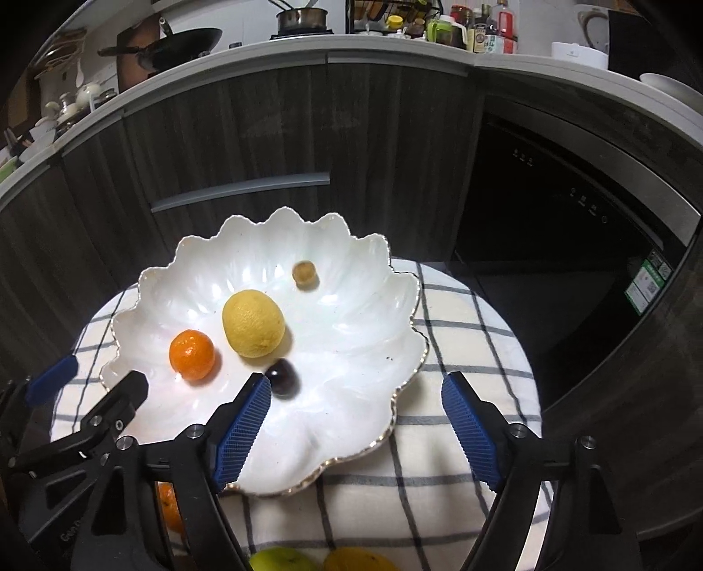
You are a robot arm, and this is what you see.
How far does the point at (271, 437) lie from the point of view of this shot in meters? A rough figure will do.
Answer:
0.19
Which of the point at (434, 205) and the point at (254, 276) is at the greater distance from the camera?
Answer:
point at (434, 205)
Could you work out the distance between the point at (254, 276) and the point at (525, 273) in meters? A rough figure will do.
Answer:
0.54
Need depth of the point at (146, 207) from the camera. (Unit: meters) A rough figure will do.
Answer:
0.64
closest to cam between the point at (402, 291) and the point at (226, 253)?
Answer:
point at (402, 291)
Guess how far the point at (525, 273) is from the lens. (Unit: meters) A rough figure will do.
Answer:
0.51
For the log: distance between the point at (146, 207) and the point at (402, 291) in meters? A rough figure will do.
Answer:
0.88
